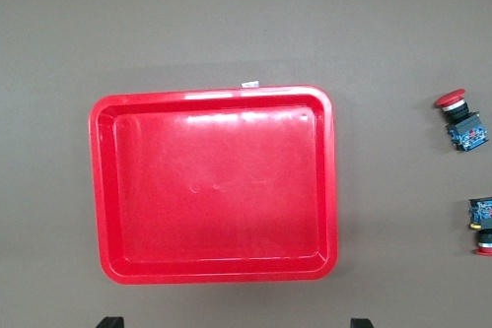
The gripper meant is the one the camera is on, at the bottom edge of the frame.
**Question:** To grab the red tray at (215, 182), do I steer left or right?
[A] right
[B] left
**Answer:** [B]

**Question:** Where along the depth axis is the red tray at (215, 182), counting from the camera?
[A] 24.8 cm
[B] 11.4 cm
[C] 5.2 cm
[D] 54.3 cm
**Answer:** [D]

